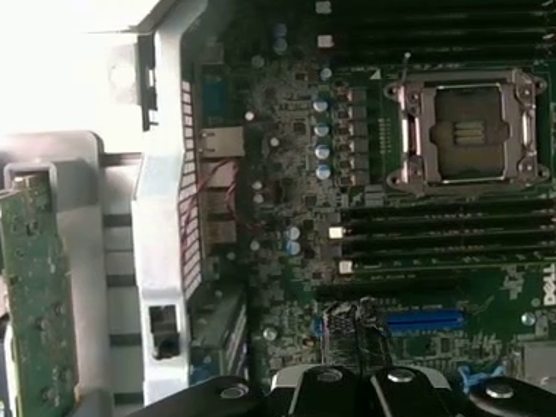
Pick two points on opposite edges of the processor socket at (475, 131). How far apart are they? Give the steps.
Actual size ≈ 8.3 cm
Edge pixels: (401, 134), (534, 130)
Size in pixels = sqrt((534 - 401)^2 + (134 - 130)^2) = 133 px
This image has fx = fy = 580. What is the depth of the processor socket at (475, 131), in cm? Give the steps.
Distance = focal length * actual size / size in pixels = 580 * 8.3 / 133 = 36.2 cm
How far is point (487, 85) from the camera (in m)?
0.358
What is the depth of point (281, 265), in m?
0.361
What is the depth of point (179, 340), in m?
0.212
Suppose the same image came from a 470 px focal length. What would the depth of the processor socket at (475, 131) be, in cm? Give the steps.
Distance = focal length * actual size / size in pixels = 470 * 8.3 / 133 = 29.3 cm
